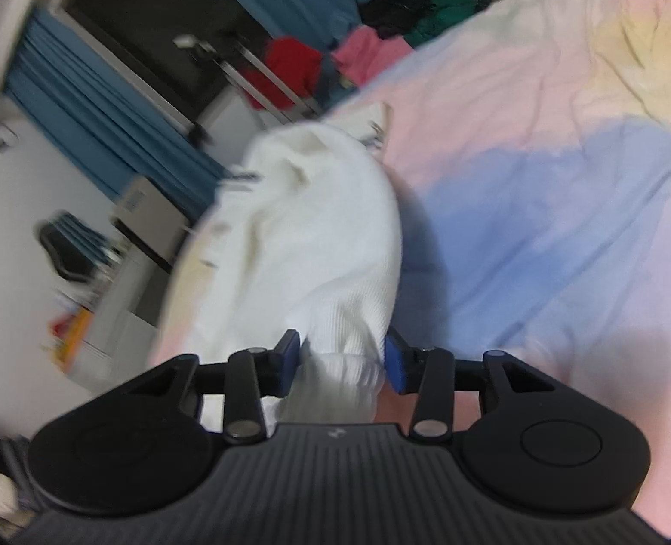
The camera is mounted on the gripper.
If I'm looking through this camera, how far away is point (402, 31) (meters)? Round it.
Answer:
1.0 meters.
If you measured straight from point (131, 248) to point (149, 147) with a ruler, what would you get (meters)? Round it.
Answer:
0.6 meters.
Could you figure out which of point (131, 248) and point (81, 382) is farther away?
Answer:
Point (131, 248).
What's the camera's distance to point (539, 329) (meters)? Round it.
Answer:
0.2 meters.
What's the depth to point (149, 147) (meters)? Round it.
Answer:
1.6 meters.
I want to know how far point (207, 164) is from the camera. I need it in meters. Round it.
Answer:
1.7 meters.
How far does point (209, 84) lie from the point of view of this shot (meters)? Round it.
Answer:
1.5 meters.
